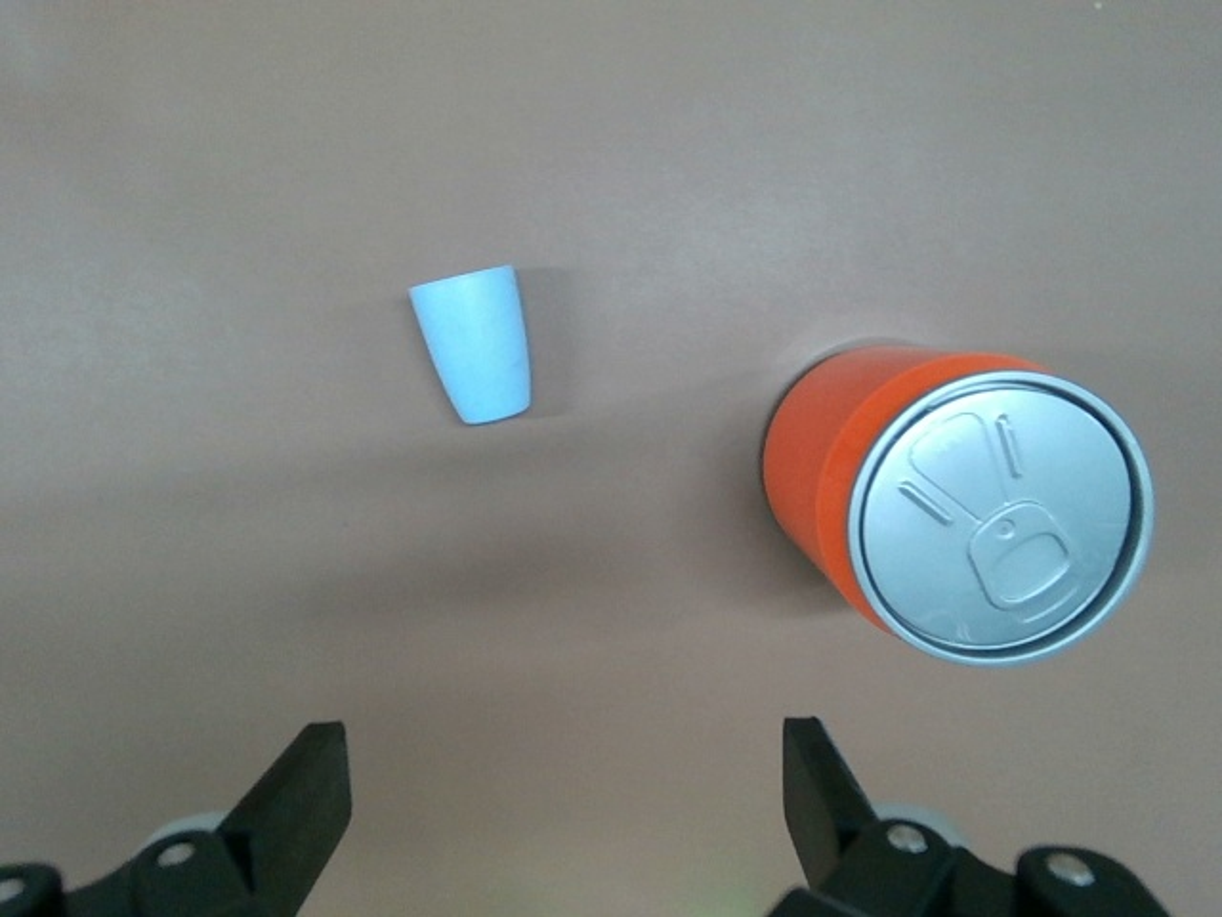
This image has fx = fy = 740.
Q1. Would making a life-size cutout of the light blue cup at pixel (468,314) as large as the can at pixel (965,491) really is require scaling it up?
A1. yes

Q2. If this image were projected onto a see-through screen, is the can at pixel (965,491) on the right or left for viewers behind the screen?
A2. left

Q3. If the light blue cup at pixel (468,314) is going to bump into the can at pixel (965,491) by moving sideways, it has to move which way in the picture, left or right?
A3. right

Q4. With y measured upward from the image's bottom edge, which of the can at pixel (965,491) or the light blue cup at pixel (468,314) comes first when sorting by y ascending?
A4. the can

